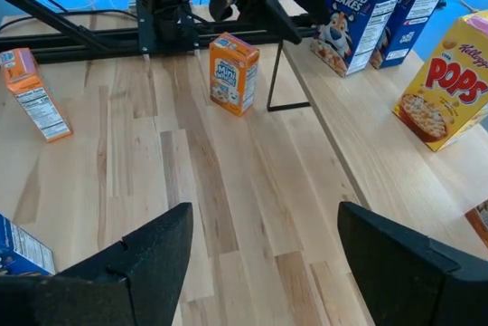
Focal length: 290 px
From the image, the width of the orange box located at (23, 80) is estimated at 4.1 centimetres.
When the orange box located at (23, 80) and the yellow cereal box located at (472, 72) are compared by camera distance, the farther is the orange box.
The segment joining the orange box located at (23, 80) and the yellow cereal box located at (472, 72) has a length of 52.4 centimetres.
